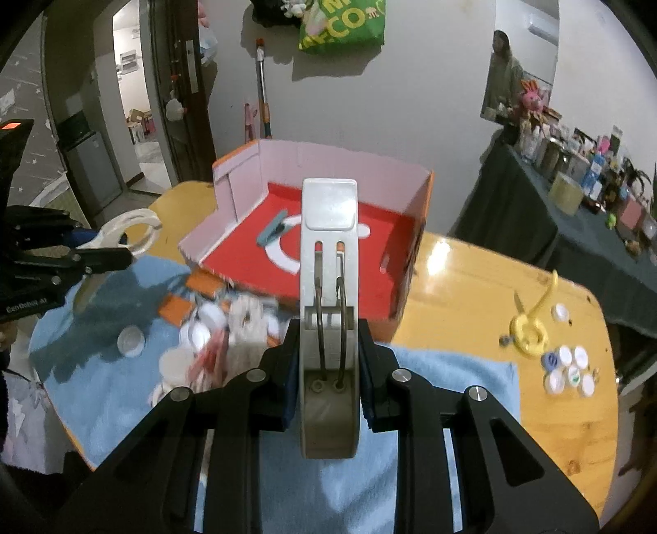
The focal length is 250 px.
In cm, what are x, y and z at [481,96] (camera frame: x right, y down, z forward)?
(62.0, -66.4, 71.1)

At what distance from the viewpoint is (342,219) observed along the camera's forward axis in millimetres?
102

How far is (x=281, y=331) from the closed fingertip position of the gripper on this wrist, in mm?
113

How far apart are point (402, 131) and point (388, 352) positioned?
1109mm

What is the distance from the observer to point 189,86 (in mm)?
711

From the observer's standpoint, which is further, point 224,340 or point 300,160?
point 300,160

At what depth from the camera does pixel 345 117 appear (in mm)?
1015

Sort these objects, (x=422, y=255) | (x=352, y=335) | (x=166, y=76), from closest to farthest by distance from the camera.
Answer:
(x=352, y=335) < (x=422, y=255) < (x=166, y=76)

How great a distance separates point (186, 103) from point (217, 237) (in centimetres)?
82.2

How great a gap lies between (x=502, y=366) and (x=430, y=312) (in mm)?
115

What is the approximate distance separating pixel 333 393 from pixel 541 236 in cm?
58.2

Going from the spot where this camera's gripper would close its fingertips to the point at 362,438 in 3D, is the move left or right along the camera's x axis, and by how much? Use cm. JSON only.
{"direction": "right", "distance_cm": 3.1}

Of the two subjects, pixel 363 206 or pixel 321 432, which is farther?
pixel 363 206

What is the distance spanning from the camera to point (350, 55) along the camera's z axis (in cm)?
79.2

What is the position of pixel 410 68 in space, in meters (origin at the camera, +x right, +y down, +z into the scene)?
(0.337, -0.773, 0.752)

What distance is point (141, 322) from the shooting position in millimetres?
255

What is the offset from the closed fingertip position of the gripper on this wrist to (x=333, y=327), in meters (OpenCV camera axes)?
(0.002, -0.011, -0.031)

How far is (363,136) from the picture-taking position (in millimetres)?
1052

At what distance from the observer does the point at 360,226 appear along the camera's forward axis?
386mm

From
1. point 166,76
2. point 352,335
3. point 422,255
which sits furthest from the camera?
point 166,76

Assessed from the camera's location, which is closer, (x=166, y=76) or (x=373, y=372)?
(x=373, y=372)

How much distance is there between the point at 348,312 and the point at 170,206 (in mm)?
502

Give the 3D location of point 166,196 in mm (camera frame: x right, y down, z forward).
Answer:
(-363, -148, 478)

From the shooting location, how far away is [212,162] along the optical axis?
1009 mm

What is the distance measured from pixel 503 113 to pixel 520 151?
0.226m

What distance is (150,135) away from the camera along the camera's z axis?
3400 millimetres

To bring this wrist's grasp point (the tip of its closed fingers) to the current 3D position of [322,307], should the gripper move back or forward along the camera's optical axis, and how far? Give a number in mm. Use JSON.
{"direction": "back", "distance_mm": 29}
